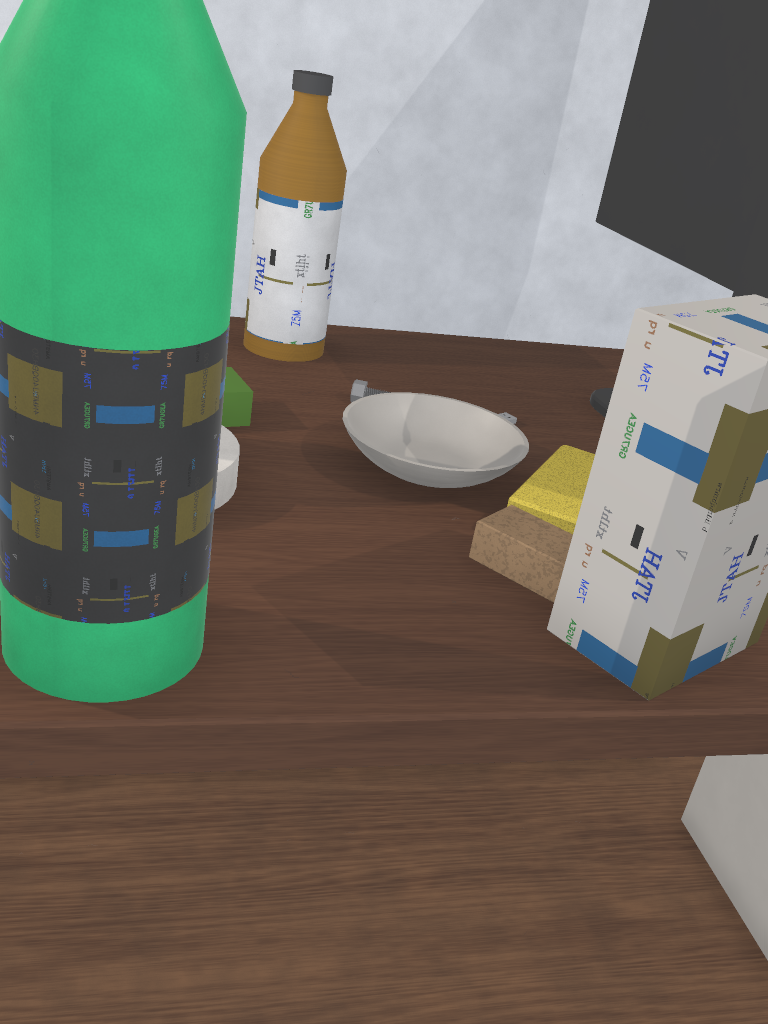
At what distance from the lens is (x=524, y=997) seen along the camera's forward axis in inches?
43.07

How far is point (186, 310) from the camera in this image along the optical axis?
13.72 inches

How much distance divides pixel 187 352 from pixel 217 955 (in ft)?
2.993

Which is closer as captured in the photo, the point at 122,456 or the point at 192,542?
the point at 122,456

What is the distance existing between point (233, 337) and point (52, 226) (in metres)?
0.523

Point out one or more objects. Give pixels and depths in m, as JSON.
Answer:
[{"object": "box", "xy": [675, 500], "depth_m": 0.438}]

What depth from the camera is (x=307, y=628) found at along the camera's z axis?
1.583 feet

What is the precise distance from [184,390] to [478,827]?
1.072 m

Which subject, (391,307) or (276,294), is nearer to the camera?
(276,294)

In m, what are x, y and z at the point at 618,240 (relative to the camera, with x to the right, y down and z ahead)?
(0.255, -0.295, 1.077)

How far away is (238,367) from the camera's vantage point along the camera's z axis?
0.781 m

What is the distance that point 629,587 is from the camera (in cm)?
46.7

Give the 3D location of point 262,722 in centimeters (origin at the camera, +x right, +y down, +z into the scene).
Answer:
(-5.2, 8.9, 42.0)

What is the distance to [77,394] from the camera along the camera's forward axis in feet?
1.142

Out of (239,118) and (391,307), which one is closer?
(239,118)

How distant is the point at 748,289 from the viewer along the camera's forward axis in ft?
2.369

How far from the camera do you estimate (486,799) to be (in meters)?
1.359

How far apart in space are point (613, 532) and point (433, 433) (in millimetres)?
254
